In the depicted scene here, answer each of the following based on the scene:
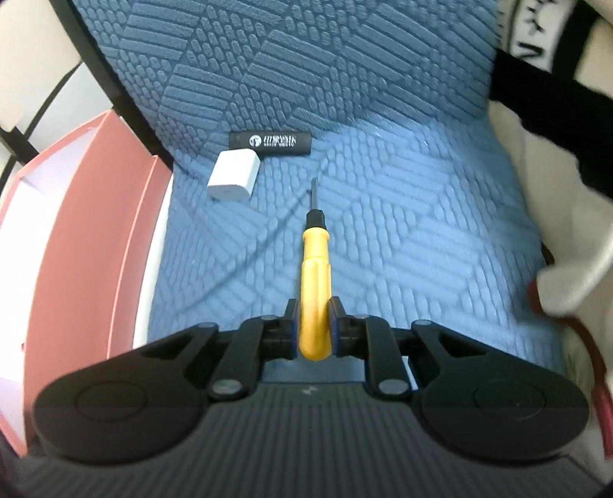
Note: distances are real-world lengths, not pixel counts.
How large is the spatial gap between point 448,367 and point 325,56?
227 mm

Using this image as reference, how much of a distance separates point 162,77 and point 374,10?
180 millimetres

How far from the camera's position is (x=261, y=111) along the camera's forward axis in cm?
23.7

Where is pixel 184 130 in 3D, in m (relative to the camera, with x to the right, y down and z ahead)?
(-0.123, -0.109, 0.242)

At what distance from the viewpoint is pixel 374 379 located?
0.198ft

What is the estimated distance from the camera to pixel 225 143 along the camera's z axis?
264mm

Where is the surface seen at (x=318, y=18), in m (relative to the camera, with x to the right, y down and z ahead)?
(0.006, -0.168, 0.166)

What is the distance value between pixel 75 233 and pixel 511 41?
438 millimetres

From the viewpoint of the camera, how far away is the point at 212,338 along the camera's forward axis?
0.263ft

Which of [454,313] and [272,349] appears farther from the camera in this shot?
[454,313]

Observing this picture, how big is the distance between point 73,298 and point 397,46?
14.21 inches

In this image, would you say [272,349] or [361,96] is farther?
[361,96]

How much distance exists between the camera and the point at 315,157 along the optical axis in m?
0.266

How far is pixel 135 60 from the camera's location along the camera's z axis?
16.8cm

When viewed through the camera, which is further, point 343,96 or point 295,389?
point 343,96

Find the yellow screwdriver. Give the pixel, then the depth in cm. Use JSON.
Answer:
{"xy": [315, 284], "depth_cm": 15.2}

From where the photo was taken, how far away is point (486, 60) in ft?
0.595

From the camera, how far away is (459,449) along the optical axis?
1.43 inches
